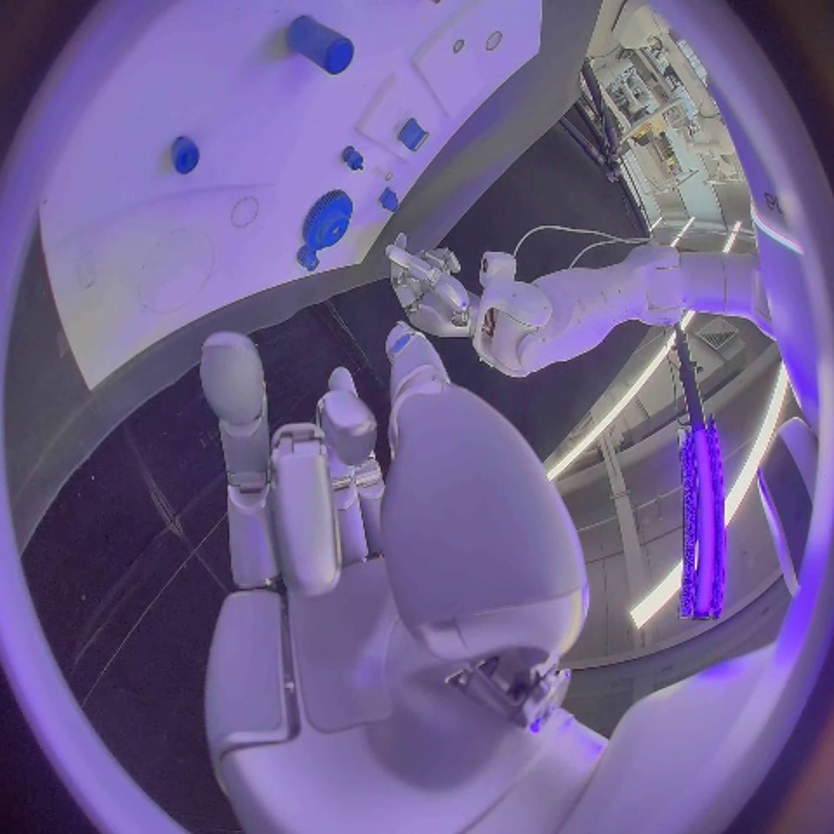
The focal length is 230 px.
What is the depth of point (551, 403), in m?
1.07
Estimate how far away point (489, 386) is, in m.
1.06
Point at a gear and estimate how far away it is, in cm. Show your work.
Location: (327, 219)
Opposite edges: (310, 247), (347, 194)
Size in the image = √((347 − 310)² + (247 − 194)²) = 65 px
Real size ≈ 5.9 cm
Distance from the camera = focal length × real size ÷ size in the image = 230 × 5.9 ÷ 65 = 20.9 cm
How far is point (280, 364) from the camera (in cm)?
72.0
